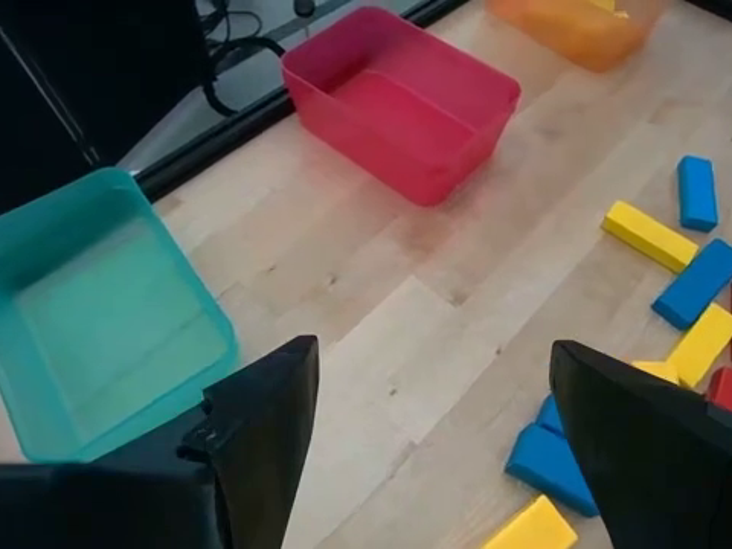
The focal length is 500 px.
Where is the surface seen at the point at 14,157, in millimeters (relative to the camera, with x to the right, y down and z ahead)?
(-919, -305, 1329)

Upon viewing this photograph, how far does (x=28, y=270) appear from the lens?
381mm

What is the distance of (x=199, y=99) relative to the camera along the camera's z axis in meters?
1.645

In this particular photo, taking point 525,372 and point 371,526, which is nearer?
point 371,526

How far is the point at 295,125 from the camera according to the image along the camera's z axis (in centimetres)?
48.1

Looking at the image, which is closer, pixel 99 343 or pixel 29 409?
pixel 29 409

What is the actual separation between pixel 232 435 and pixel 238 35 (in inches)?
80.08

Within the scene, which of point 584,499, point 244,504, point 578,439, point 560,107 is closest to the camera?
point 244,504

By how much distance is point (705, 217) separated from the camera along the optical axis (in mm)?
410

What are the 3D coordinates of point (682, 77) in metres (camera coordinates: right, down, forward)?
(0.348, -0.217, 0.526)

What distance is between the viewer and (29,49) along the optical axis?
118.0 centimetres

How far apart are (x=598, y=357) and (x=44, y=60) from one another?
1.487 metres

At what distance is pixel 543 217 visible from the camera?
1.403ft

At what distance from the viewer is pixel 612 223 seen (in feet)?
1.348

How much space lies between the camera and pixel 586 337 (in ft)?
1.211

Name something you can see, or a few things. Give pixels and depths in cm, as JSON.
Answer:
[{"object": "teal bin", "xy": [89, 330], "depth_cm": 37.3}, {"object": "red bin", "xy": [400, 99], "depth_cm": 50.0}]

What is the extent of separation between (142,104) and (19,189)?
1.363 feet

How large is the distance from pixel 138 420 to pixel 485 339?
0.237 meters
